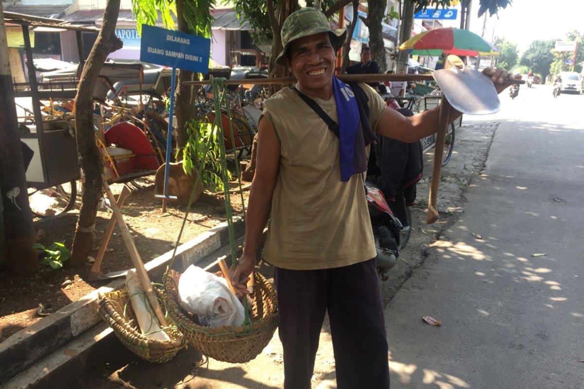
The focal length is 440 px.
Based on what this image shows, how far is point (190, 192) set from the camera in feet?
16.5

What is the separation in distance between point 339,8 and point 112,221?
313 cm

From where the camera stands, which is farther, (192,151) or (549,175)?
(549,175)

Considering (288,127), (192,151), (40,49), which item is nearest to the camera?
(288,127)

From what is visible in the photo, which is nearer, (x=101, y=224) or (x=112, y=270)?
(x=112, y=270)

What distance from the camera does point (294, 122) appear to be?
1.70m

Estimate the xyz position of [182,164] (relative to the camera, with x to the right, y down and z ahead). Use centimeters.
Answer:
(-124, -34, 501)

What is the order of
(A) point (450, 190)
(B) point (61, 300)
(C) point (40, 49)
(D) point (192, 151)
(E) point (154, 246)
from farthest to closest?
1. (C) point (40, 49)
2. (A) point (450, 190)
3. (D) point (192, 151)
4. (E) point (154, 246)
5. (B) point (61, 300)

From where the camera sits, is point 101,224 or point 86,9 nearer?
point 101,224

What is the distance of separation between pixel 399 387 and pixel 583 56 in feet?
295

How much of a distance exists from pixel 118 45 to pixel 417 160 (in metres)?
2.51

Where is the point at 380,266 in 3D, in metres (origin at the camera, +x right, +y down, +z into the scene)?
(0.67, 0.54, 3.33)

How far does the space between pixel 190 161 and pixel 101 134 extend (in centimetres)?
132

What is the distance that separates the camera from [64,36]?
710 inches

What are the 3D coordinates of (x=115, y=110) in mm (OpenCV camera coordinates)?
(-2534, -1213, 6332)

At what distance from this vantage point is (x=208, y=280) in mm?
2463

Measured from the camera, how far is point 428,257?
4.27 meters

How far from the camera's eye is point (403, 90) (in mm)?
9258

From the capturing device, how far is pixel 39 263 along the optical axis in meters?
3.36

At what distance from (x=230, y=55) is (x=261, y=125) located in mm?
16583

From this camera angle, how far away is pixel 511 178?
731 centimetres

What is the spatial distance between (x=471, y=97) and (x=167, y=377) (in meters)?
2.27

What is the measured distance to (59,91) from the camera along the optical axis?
14.9ft
